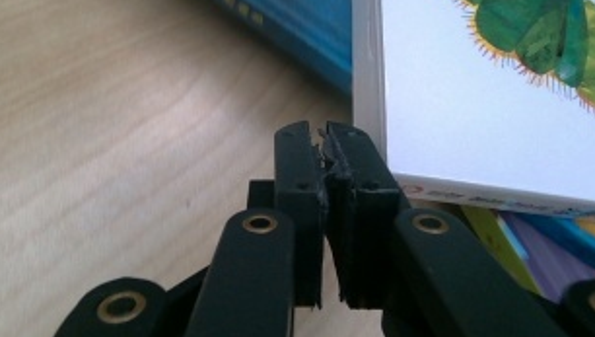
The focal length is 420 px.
### Estimate how far from the lens the spot at (x=580, y=205) is. No need to be exact. Say it as you would aloud.
Eleven centimetres

### Tell me how far into the scene the white book at (x=494, y=102) sits, measured from the camera. No need to be exact. Say it as you would aloud.
Eleven centimetres

### What is the direct line distance between the spot at (x=580, y=205) and the white book at (x=494, y=102)? No need to be exact. Say it as you would aloud.
Three centimetres

